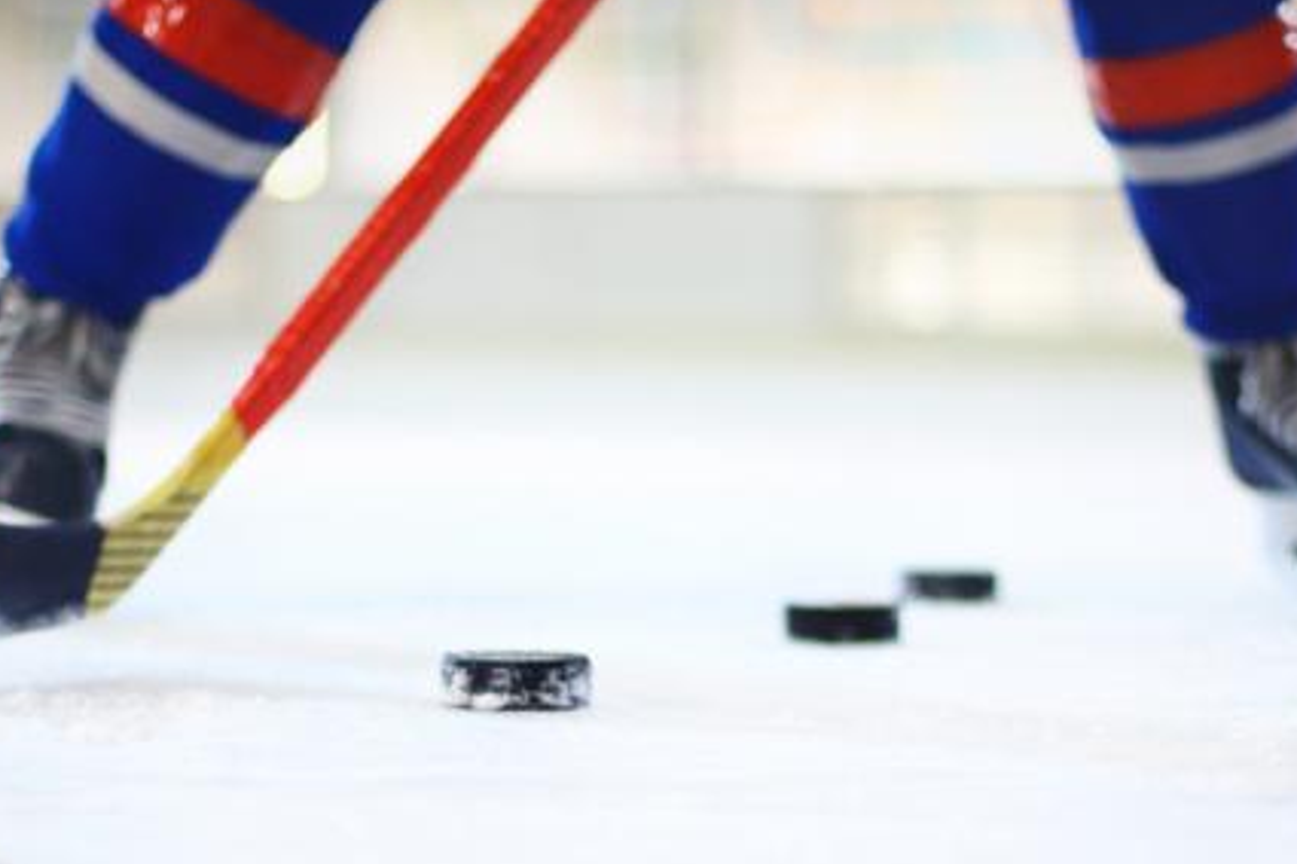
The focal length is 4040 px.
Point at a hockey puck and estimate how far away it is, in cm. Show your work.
Position in the image: (517, 679)
Edges: (444, 679), (587, 682)
Apparent size = √((587 - 444)² + (682 - 679)²) = 143 px
Real size ≈ 7.5 cm
Distance = focal length · real size / apparent size = 4040 · 7.5 / 143 = 211.9 cm
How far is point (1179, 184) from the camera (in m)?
2.636
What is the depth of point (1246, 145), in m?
2.612
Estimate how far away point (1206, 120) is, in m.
2.600
